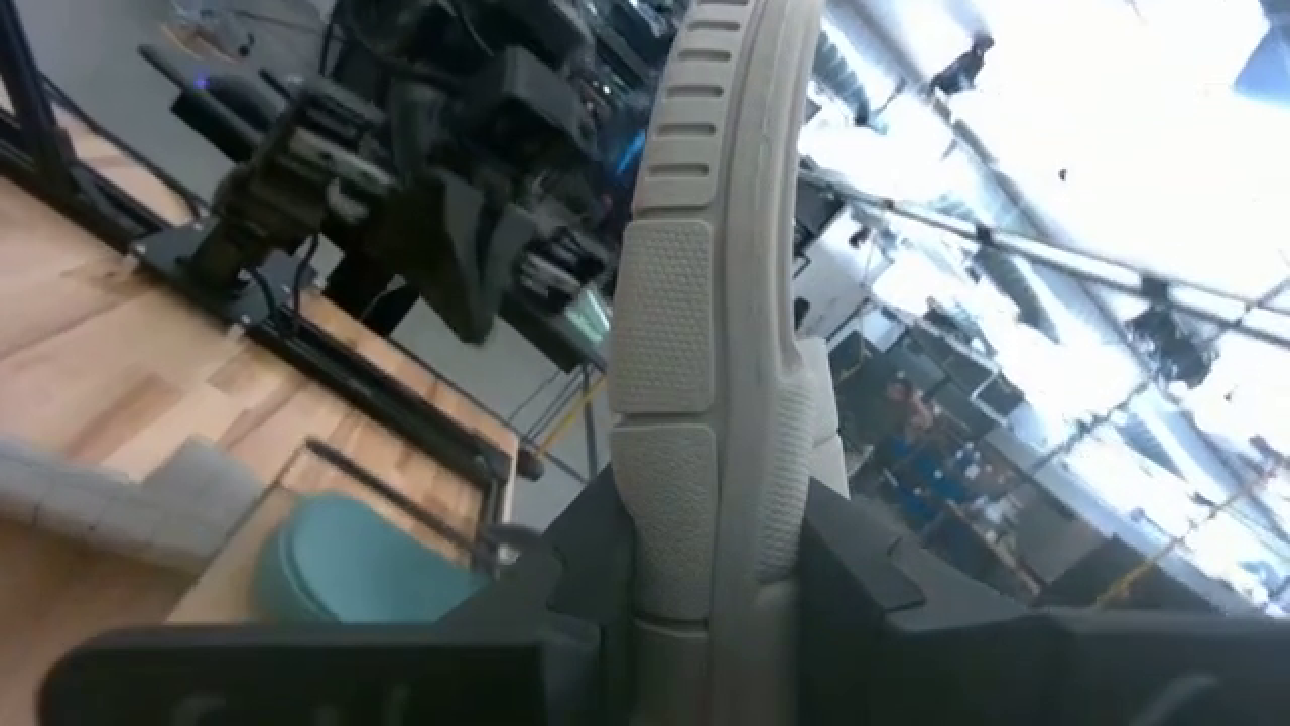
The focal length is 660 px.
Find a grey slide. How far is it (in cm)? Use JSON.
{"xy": [694, 303], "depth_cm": 8.1}
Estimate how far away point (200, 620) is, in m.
0.261
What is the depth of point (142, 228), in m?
0.641
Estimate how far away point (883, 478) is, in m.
5.071
